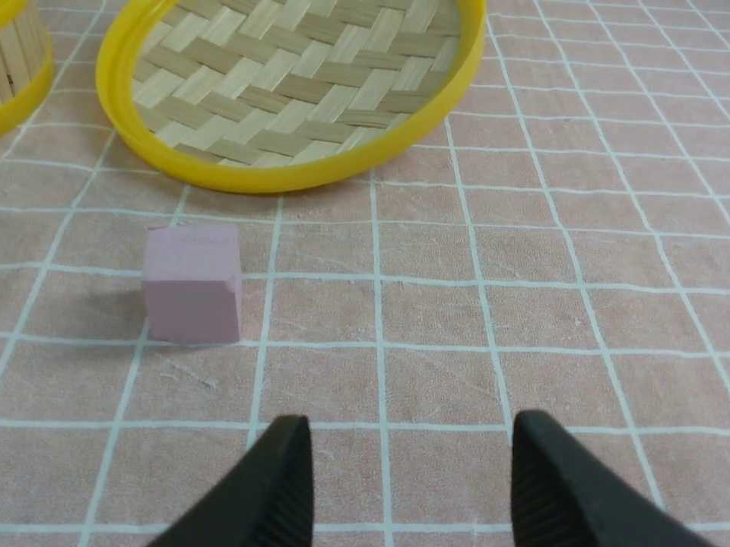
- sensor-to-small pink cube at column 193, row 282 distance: 26.2 cm.
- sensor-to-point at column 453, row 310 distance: 30.5 cm.
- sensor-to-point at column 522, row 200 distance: 36.9 cm.
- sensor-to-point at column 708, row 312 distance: 31.1 cm.
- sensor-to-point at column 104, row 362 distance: 27.5 cm.
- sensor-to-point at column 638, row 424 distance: 26.3 cm.
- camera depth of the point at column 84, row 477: 23.7 cm.
